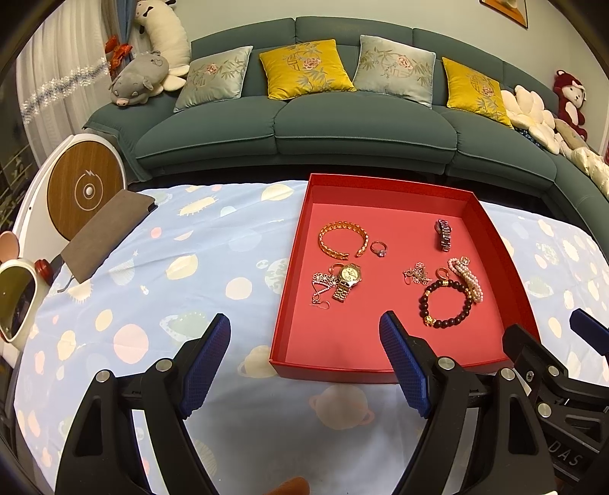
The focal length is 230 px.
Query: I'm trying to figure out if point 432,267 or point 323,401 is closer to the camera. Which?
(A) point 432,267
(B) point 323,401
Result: (B)
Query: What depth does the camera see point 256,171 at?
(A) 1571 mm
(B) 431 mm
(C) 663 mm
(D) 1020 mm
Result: (D)
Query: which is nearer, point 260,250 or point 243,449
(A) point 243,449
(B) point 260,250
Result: (A)
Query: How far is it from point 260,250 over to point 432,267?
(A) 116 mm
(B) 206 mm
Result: (B)
